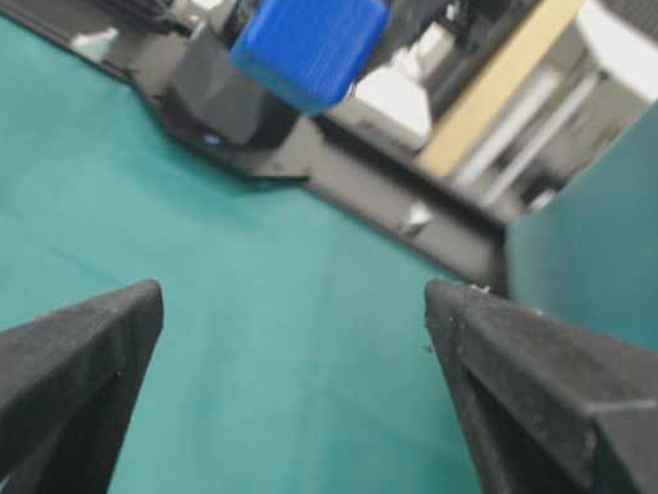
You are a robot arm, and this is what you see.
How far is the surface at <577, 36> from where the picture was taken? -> 207 cm.
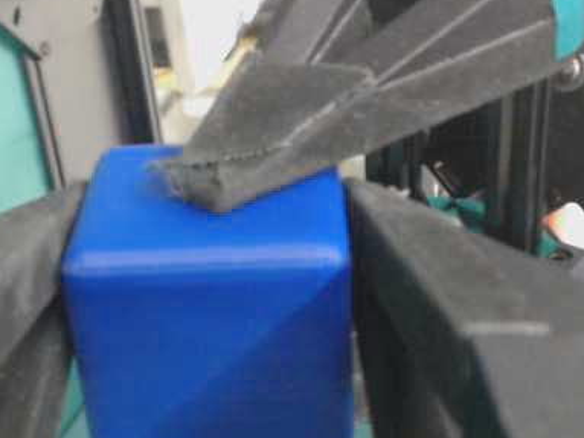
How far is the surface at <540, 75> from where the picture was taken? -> 17 cm.
